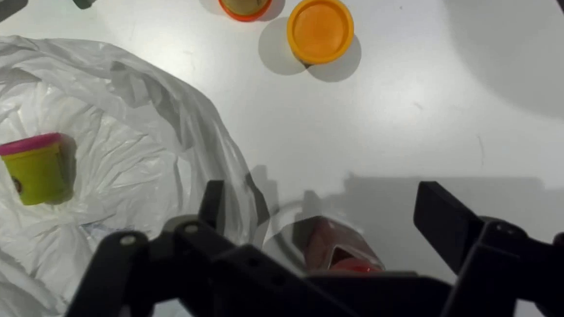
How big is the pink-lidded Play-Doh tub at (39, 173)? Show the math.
Real size ≈ 5.7 cm
Edge pixels: (27, 138), (44, 202)
Size in pixels = √((44 - 27)² + (202 - 138)²) = 66 px
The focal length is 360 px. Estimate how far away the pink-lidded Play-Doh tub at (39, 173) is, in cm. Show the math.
Depth = focal length · real size / size in pixels = 360 · 5.7 / 66 = 31.1 cm
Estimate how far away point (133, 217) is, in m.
0.338
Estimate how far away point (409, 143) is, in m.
0.331
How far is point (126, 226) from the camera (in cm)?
33.9
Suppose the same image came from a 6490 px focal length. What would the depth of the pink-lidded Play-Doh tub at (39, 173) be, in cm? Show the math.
Depth = focal length · real size / size in pixels = 6490 · 5.7 / 66 = 560.5 cm
